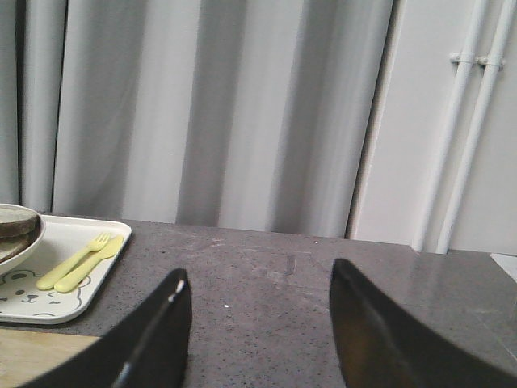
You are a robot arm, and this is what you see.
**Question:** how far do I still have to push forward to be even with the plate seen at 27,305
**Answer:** 0.280 metres

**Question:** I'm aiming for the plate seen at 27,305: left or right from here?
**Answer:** Left

